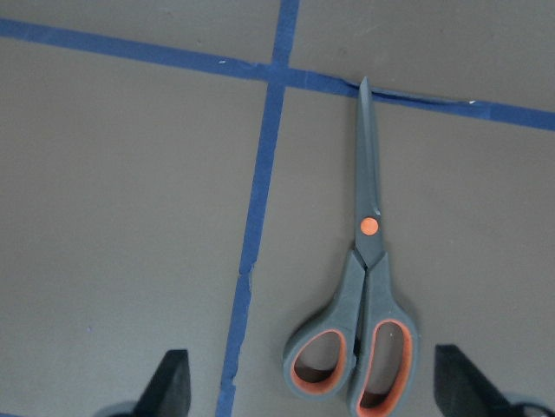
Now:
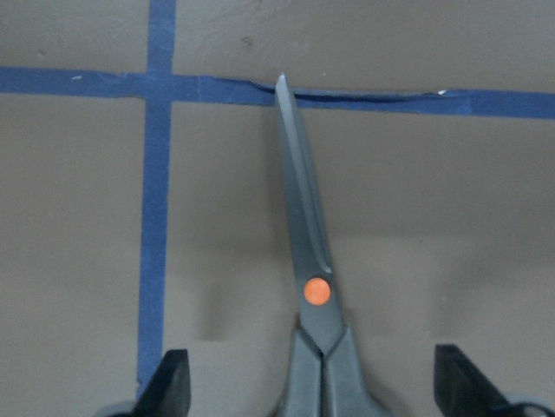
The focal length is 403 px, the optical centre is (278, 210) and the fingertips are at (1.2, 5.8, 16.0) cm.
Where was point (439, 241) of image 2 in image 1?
[454, 203]
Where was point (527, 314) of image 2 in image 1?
[507, 258]
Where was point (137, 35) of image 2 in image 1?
[267, 37]
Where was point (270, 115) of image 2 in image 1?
[353, 104]
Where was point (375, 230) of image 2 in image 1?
[412, 191]
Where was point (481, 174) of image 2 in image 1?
[490, 161]
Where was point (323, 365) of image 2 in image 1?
[366, 274]
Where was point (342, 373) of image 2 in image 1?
[379, 281]
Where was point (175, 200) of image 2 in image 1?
[279, 154]
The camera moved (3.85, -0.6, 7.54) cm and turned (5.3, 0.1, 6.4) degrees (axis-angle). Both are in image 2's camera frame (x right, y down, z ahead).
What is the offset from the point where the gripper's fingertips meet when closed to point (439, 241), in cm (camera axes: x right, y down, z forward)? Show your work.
In image 1: (454, 203)
Lens distortion: small
Without the rotation = (454, 203) rotated by (-5.3, -0.1, -6.4) degrees = (453, 221)
Shift in y = 221 - 241 = -20 px
Pixels from centre = 221 - 210 = 11 px
Depth = (focal length * move down - pixels from centre * move ahead) / shift = (403 * (-0.6) - 11 * 7.54) / (-20) = (-241.8 - 82.94) / (-20) = -324.74 / (-20) = 16.2 cm
Right of the camera = (x - centre x) * depth / focal length = (439 - 278) * 16.2 / 403 = 6.5 cm
Down from the camera = (y - centre y) * depth / focal length = (241 - 210) * 16.2 / 403 = 1.2 cm
Offset = (right, down, depth) - fingertips = (6.5, 1.2, 16.2) - (1.2, 5.8, 16.0) = (5.3, -4.6, 0.2) cm
Between the fingers? no
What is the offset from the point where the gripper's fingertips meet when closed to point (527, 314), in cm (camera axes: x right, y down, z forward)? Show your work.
In image 1: (507, 258)
Lens distortion: small
Without the rotation = (507, 258) rotated by (-5.3, -0.1, -6.4) degrees = (515, 270)
Shift in y = 270 - 314 = -44 px
Pixels from centre = 270 - 210 = 60 px
Depth = (focal length * move down - pixels from centre * move ahead) / shift = (403 * (-0.6) - 60 * 7.54) / (-44) = (-241.8 - 452.4) / (-44) = -694.2 / (-44) = 15.8 cm
Right of the camera = (x - centre x) * depth / focal length = (527 - 278) * 15.8 / 403 = 9.8 cm
Down from the camera = (y - centre y) * depth / focal length = (314 - 210) * 15.8 / 403 = 4.1 cm
Offset = (right, down, depth) - fingertips = (9.8, 4.1, 15.8) - (1.2, 5.8, 16.0) = (8.6, -1.7, -0.2) cm
Between the fingers? no
